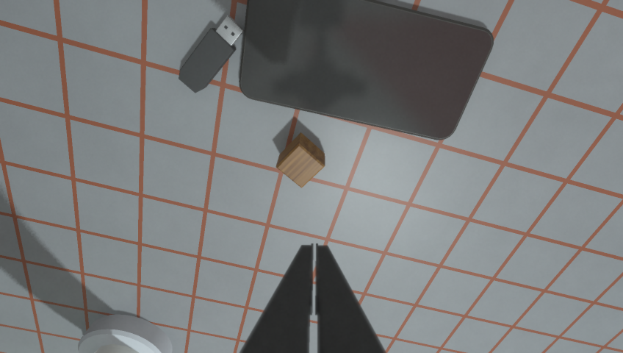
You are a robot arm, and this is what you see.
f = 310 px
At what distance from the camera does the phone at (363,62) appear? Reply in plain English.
Somewhere near 0.192 m.
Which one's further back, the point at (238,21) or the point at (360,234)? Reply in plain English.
the point at (360,234)
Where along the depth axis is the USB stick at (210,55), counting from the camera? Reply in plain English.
Approximately 0.192 m.
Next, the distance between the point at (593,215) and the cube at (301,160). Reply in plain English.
They're about 0.241 m apart.
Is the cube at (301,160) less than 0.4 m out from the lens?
Yes
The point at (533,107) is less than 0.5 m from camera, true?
Yes
